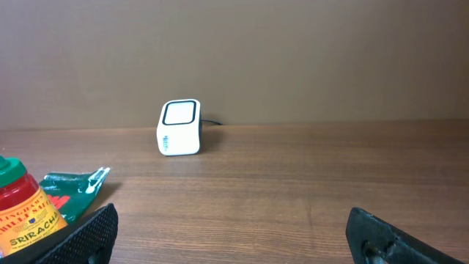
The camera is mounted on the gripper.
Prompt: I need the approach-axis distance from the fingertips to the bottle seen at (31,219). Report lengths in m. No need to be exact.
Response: 0.10 m

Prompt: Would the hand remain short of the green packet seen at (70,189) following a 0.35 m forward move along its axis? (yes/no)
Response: No

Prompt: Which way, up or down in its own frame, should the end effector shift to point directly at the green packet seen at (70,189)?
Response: Down

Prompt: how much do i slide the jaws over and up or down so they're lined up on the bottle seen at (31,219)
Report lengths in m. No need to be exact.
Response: Left 0.19 m, down 0.10 m

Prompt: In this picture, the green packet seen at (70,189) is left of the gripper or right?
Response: Left

